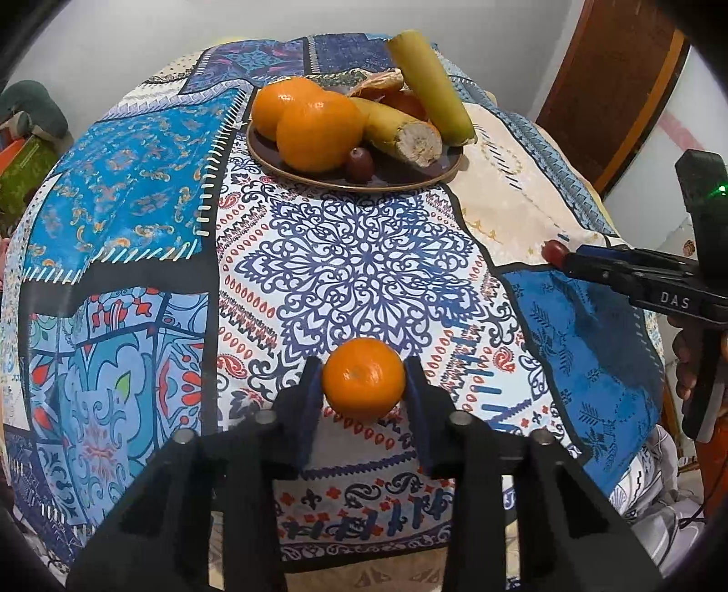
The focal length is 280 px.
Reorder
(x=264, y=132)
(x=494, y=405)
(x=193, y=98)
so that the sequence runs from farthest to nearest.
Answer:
(x=193, y=98) > (x=264, y=132) > (x=494, y=405)

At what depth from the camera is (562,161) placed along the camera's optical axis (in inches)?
11.70

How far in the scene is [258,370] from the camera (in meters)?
0.12

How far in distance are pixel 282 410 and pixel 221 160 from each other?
192mm

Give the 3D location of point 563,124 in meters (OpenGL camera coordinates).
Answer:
(1.424, 1.212, -1.357)

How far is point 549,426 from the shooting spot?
115 mm

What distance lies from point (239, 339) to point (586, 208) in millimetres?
373

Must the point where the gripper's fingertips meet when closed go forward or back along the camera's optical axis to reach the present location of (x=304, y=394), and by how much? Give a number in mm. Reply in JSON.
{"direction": "back", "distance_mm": 39}

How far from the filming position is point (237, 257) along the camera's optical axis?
0.15 metres

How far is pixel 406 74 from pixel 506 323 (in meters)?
0.20

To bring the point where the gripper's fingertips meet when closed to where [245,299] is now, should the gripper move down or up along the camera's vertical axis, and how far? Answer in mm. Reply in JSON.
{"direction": "up", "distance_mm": 31}

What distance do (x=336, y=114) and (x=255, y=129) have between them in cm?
9.6

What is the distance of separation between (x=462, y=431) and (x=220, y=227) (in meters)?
0.16

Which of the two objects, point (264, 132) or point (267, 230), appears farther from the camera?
point (264, 132)

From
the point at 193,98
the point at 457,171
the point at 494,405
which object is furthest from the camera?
the point at 193,98

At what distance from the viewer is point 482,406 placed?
0.12m

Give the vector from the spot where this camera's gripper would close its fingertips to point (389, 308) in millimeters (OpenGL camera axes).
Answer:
(13, 27, -15)

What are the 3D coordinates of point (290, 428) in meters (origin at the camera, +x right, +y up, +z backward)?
(-0.022, -0.040, -0.075)

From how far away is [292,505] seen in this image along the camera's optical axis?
3.19 inches

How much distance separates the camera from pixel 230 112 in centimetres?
22.6

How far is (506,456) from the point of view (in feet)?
0.21

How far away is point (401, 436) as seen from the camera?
112 millimetres

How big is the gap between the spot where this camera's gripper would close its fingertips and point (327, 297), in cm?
4.0

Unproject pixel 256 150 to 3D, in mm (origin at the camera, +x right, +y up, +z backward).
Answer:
(-86, 113, -189)

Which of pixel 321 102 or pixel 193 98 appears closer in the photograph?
pixel 321 102

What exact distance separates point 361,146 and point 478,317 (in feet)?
0.47

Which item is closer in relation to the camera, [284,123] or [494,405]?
[494,405]
